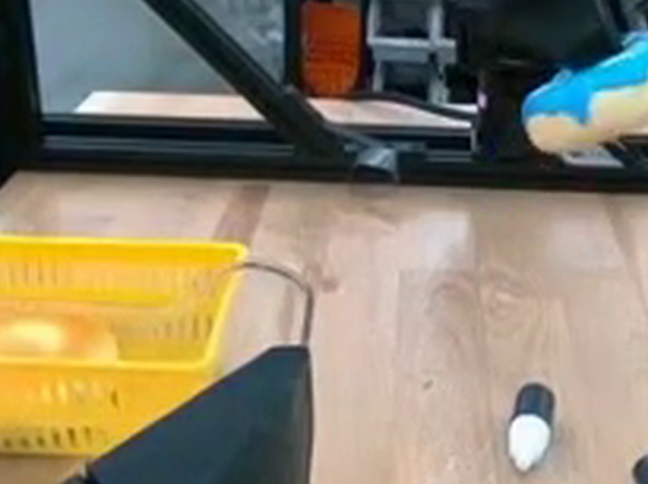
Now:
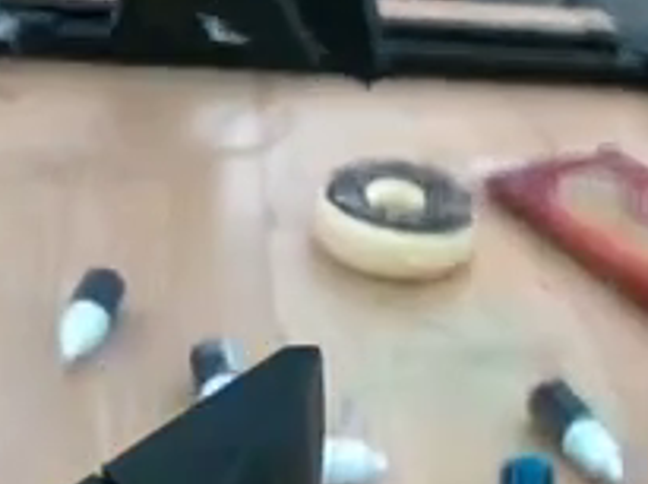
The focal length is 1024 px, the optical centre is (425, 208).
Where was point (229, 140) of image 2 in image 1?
[600, 260]
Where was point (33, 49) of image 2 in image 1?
[406, 175]
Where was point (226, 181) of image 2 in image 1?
[612, 300]
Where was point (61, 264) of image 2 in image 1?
[486, 377]
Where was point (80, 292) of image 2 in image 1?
[519, 405]
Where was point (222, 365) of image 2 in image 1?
out of view
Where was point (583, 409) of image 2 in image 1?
out of view
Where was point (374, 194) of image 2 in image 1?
out of view
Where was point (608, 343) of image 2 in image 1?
out of view
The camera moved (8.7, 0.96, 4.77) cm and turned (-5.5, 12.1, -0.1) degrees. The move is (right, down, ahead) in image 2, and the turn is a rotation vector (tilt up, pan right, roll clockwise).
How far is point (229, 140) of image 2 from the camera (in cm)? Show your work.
Match in image 1: (600, 260)
Lens distortion: small
Without the rotation = (600, 260) rotated by (5.5, -12.1, 0.1) degrees = (382, 161)
Parallax in x = 382 - 229 = 153 px
Pixels from centre = 382 - 425 = -43 px
Depth = (focal length × move right - pixels from centre × move ahead) / parallax = (1024 × 8.7 - (-43) × 4.77) / 153 = (8908.8 - (-205.11)) / 153 = 9113.91 / 153 = 59.6 cm
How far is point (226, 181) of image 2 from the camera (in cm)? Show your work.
Match in image 1: (612, 300)
Lens distortion: small
Without the rotation = (612, 300) rotated by (5.5, -12.1, 0.1) degrees = (393, 201)
Parallax in x = 393 - 226 = 167 px
Pixels from centre = 393 - 425 = -32 px
Depth = (focal length × move right - pixels from centre × move ahead) / parallax = (1024 × 8.7 - (-32) × 4.77) / 167 = (8908.8 - (-152.64)) / 167 = 9061.44 / 167 = 54.3 cm
